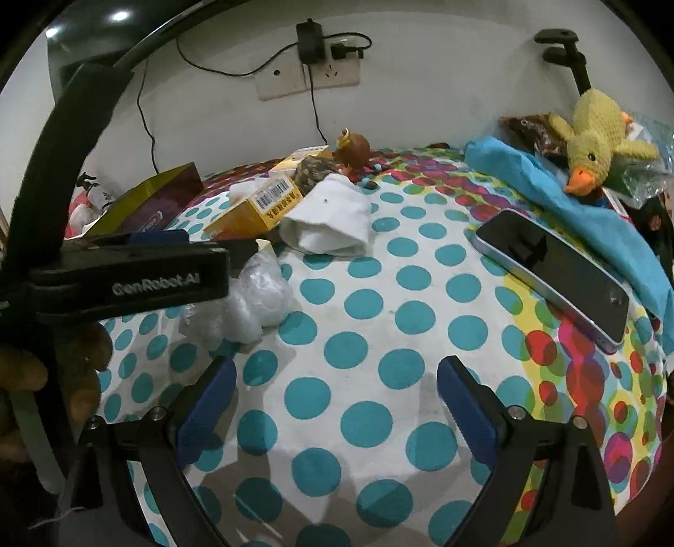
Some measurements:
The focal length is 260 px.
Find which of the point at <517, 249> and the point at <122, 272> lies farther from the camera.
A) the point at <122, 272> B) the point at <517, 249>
B)
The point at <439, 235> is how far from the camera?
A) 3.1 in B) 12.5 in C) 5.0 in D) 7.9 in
D)
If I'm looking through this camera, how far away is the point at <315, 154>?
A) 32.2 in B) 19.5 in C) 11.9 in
C)
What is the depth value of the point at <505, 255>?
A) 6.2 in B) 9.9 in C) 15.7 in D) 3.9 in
A)
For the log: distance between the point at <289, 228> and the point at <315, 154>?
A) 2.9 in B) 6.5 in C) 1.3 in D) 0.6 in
B)
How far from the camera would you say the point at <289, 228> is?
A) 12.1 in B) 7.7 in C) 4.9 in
B)
